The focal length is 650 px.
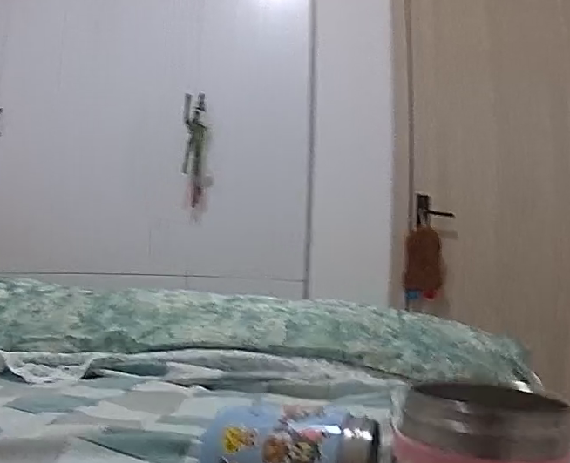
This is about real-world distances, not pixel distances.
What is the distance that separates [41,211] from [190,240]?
1.974 ft

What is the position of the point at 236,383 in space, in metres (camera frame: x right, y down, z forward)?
(-0.077, 0.243, 1.019)

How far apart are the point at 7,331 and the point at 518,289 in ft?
5.70

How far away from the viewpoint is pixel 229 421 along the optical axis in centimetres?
41.3

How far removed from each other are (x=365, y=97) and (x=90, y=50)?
1074 mm

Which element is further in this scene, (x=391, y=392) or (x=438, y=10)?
(x=438, y=10)

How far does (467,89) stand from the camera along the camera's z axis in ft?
7.71

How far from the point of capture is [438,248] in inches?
89.01

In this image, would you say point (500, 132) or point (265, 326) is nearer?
point (265, 326)

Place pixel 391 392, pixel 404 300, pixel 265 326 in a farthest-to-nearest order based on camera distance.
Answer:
pixel 404 300
pixel 265 326
pixel 391 392

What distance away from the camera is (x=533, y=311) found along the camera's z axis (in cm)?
222.5

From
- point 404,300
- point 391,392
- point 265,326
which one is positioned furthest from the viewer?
point 404,300

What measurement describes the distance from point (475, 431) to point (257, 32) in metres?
2.35

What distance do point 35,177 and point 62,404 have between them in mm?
1826

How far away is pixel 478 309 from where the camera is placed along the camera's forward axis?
2.24 metres

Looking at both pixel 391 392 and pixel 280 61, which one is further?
pixel 280 61

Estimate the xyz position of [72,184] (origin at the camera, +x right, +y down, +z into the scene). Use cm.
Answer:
(-79.2, -19.9, 238.5)

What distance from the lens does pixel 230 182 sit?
234.7 cm

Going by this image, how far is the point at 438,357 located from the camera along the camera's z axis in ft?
3.65

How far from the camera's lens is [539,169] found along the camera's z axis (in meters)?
2.30

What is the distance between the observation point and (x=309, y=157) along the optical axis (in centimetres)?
234.3

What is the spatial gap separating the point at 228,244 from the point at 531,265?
109.4 centimetres

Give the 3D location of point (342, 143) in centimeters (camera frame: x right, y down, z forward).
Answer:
(20.8, -32.5, 234.5)
